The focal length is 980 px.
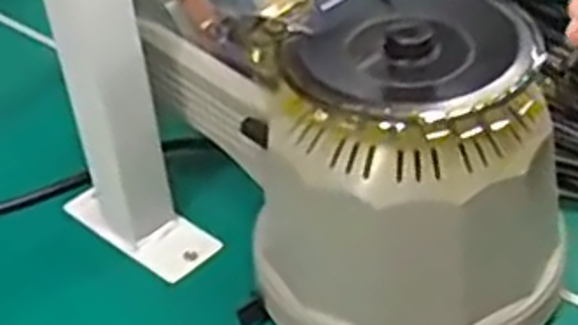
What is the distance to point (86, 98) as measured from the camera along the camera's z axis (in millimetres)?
504

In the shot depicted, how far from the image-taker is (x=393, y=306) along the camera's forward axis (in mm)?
452

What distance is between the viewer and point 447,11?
461mm

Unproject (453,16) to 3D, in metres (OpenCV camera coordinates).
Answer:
(0.078, -0.069, 0.458)

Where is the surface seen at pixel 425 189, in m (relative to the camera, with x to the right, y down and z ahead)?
(0.059, 0.012, 0.416)

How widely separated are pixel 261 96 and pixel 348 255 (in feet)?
0.311

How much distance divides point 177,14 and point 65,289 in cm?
16.5

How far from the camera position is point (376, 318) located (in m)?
0.455

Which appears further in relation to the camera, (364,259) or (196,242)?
(196,242)

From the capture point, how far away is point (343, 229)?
1.503ft

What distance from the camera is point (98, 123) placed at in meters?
0.512

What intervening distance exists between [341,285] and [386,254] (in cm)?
2.8

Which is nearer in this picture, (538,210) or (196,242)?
(538,210)

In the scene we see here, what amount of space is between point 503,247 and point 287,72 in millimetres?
128

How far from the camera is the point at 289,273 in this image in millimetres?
481

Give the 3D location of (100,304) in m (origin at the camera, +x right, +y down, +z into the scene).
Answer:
(-0.102, 0.077, 0.536)

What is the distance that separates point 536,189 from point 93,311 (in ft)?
0.809

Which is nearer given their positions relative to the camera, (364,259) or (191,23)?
(364,259)

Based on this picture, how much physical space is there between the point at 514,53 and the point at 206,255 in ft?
0.702

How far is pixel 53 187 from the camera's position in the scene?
605mm

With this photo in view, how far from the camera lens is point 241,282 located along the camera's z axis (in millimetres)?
523
